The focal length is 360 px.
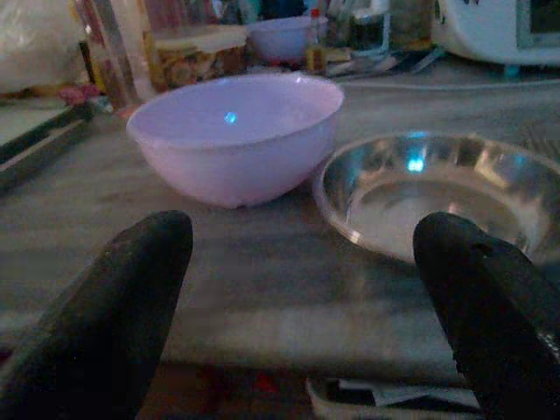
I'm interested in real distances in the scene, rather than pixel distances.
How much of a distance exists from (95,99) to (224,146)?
17.05 inches

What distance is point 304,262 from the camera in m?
0.20

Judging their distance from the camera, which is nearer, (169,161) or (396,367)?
(396,367)

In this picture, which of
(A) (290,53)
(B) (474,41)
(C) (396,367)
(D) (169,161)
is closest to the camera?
(C) (396,367)

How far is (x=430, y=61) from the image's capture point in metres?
0.55

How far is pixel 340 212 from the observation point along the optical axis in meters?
0.22

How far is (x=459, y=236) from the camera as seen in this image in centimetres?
8.2

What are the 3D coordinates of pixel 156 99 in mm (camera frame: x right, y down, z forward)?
(-102, -88, 281)

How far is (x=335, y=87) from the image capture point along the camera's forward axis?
252 mm

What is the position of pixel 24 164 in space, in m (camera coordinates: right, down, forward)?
(-0.269, -0.047, 0.363)

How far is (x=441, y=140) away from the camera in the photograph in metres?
0.25

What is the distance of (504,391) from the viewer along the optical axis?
6.4 centimetres

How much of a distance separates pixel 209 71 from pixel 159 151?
382 millimetres

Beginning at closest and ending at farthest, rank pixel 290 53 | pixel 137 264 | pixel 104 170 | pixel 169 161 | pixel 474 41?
pixel 137 264
pixel 169 161
pixel 104 170
pixel 474 41
pixel 290 53

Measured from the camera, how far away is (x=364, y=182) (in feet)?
0.81

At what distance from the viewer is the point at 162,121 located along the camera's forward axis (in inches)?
10.81

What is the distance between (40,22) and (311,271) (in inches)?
21.83

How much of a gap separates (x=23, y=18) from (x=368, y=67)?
19.88 inches

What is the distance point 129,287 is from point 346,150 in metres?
0.20

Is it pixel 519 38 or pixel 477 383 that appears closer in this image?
pixel 477 383

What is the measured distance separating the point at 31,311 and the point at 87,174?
0.17 meters

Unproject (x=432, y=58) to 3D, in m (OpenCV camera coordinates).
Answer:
(0.238, -0.242, 0.560)

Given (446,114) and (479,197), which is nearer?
(479,197)
